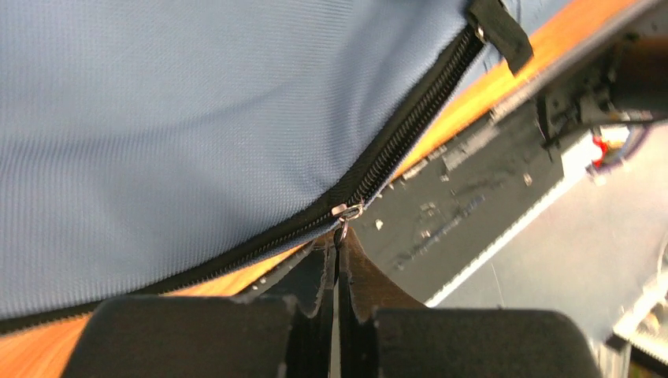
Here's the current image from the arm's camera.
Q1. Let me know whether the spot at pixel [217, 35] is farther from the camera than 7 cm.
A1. yep

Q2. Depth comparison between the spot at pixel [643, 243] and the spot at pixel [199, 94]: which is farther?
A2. spot at pixel [643, 243]

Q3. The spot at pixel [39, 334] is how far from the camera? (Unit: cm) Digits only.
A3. 15.5

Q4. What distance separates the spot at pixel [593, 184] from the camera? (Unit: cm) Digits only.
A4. 36.2

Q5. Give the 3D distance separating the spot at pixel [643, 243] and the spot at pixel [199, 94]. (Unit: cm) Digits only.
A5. 62.5

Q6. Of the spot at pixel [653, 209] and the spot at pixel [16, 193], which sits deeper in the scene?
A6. spot at pixel [653, 209]

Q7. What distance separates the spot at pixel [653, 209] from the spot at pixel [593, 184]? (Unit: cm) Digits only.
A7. 20.5

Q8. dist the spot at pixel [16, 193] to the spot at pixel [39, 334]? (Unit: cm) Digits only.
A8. 6.8

